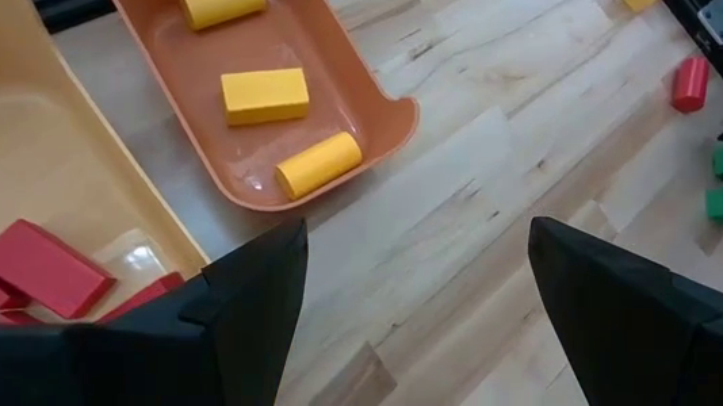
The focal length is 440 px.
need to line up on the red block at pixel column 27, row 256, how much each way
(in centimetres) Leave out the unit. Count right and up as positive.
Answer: -20.9, -7.7
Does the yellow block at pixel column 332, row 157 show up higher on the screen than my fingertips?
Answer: Yes
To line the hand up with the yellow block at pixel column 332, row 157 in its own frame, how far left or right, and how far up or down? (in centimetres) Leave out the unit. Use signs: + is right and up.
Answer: -4.3, -4.9
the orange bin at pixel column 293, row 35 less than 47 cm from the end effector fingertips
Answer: Yes
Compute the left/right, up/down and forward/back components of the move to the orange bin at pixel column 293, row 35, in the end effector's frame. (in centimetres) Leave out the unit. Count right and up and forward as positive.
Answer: -8.1, 3.3, 28.9
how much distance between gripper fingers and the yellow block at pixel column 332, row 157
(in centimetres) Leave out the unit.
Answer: 22.0
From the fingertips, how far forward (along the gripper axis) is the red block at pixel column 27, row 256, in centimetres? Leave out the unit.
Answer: 11.7
